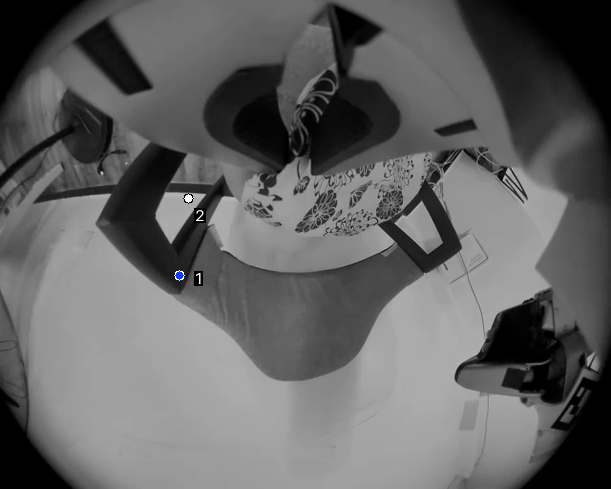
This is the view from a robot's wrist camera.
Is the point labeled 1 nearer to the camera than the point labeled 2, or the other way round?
point labeled 1
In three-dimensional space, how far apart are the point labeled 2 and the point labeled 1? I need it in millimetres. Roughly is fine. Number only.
616
